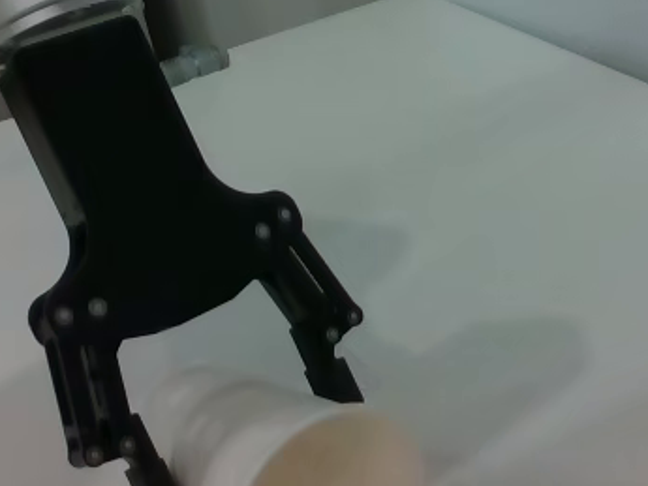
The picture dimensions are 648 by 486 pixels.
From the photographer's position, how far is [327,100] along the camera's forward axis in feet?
2.417

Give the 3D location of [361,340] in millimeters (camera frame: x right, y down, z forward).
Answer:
(16, 42, 496)

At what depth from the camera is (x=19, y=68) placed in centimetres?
30.4

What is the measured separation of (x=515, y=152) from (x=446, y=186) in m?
0.049

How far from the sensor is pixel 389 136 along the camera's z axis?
672 mm

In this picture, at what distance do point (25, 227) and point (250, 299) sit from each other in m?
0.173

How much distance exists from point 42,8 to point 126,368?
0.242 metres

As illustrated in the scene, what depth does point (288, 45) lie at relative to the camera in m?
0.840

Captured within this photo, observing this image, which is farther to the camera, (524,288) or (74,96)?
(524,288)

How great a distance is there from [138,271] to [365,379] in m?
0.178

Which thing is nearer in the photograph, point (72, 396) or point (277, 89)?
point (72, 396)

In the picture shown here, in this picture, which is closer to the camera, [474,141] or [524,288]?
[524,288]

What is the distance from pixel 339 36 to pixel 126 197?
0.545 m

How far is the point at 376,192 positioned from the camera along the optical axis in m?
0.613

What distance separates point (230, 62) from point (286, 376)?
1.288ft

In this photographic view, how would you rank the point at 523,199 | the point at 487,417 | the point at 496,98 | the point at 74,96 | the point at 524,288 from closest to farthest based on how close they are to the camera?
the point at 74,96, the point at 487,417, the point at 524,288, the point at 523,199, the point at 496,98

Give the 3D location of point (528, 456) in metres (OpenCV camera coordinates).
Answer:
(0.075, 0.078, 0.417)

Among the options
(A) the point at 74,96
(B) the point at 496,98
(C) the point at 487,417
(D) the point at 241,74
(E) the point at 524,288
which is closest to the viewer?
(A) the point at 74,96

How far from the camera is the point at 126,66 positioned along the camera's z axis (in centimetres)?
31.5

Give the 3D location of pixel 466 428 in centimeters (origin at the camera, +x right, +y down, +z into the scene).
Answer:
(5.4, 7.1, 43.6)

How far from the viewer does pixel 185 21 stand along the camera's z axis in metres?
2.018

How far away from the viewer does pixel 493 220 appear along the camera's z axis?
56.7 cm

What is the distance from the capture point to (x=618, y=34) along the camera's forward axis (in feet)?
2.231
